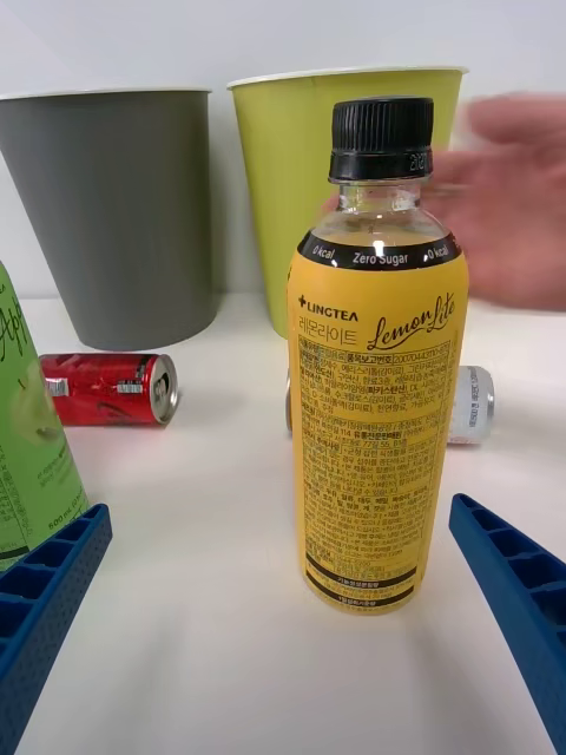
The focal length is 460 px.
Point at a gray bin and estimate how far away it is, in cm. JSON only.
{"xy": [120, 210], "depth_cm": 39.8}
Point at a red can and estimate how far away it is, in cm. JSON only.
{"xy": [77, 389], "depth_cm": 34.0}
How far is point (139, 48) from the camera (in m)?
0.460
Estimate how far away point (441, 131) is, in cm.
37.0
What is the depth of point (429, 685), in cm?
19.0
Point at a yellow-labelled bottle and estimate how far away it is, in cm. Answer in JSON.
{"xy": [377, 308], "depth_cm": 13.6}
